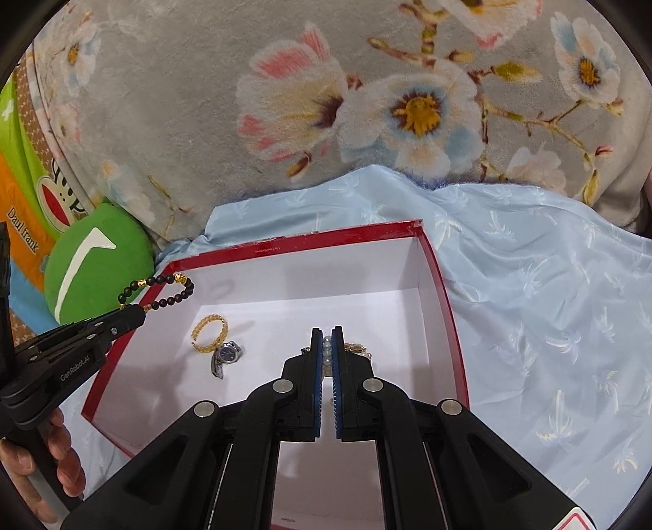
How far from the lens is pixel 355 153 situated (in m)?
0.343

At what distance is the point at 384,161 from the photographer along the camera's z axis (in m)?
0.343

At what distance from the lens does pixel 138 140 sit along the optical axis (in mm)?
314

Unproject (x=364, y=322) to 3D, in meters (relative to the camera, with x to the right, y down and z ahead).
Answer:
(0.040, 0.052, 0.263)

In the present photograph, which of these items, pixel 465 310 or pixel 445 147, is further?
pixel 445 147

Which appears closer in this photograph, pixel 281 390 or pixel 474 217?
pixel 281 390

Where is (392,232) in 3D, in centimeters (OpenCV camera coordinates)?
(6.2, -4.0, 23.6)

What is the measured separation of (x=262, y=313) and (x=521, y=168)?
17.67 inches

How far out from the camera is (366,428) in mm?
66

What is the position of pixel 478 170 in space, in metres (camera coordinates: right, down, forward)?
(0.238, -0.164, 0.323)

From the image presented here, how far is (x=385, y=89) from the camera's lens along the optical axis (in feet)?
0.828

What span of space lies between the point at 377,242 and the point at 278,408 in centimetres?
19.8

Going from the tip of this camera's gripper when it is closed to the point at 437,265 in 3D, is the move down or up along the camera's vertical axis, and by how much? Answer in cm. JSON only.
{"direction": "up", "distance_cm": 4.3}

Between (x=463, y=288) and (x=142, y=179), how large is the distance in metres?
0.576

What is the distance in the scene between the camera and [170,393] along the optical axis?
0.244 m

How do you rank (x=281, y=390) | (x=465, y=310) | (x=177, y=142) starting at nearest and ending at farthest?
1. (x=281, y=390)
2. (x=465, y=310)
3. (x=177, y=142)

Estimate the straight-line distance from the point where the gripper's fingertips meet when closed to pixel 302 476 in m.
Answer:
0.135

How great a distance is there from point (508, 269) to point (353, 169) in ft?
0.860

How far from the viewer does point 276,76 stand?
247 mm

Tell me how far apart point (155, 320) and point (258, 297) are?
145 millimetres

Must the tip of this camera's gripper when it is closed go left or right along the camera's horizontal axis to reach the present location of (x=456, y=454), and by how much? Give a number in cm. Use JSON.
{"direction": "right", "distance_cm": 3.2}

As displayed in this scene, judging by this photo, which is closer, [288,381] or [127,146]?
[288,381]

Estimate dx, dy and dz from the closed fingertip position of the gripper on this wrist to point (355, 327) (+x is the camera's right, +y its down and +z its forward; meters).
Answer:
(0.028, 0.020, 0.134)

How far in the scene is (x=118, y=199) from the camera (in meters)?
0.413

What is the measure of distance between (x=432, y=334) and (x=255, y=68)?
0.371 metres

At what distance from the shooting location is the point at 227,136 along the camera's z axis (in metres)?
0.329

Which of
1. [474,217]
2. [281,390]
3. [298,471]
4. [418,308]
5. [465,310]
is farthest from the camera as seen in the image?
[474,217]
